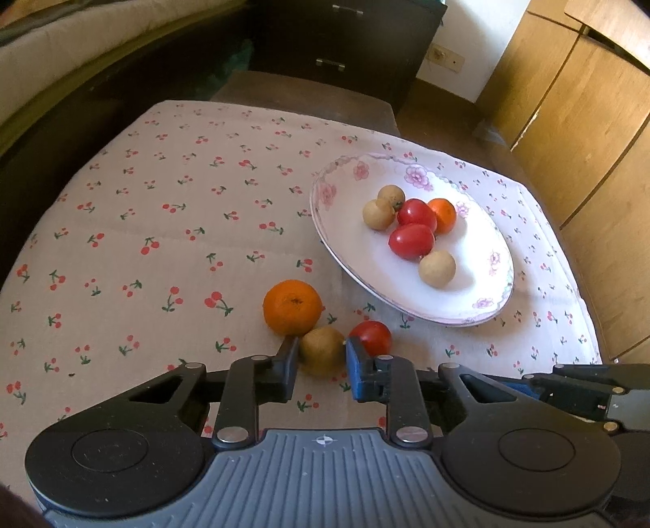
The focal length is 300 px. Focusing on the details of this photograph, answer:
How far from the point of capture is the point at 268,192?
25.6 centimetres

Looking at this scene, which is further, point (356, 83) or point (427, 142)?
point (427, 142)

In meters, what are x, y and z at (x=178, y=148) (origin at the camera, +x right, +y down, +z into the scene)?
(-0.148, -0.128, 0.263)

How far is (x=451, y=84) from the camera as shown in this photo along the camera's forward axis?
3.685 feet

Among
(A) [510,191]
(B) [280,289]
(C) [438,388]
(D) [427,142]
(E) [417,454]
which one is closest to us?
(E) [417,454]

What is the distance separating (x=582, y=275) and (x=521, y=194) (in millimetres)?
460

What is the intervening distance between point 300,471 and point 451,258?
0.660ft

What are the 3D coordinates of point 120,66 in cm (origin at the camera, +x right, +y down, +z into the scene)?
(-24.9, -25.4, 24.0)

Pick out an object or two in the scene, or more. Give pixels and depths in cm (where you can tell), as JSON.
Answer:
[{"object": "wooden cupboard doors", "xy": [569, 122]}, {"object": "brownish round fruit", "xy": [322, 352], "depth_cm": 14.5}, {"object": "round red tomato", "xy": [372, 337], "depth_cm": 17.3}]

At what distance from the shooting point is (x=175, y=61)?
0.37 meters

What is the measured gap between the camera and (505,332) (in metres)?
0.23

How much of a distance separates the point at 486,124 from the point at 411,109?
35.3 centimetres

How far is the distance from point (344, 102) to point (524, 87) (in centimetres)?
96.3

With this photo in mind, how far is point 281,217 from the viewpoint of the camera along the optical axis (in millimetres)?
241

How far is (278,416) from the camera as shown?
155mm

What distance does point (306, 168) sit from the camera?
0.29 m

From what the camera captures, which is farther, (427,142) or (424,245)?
(427,142)

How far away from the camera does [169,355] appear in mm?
155
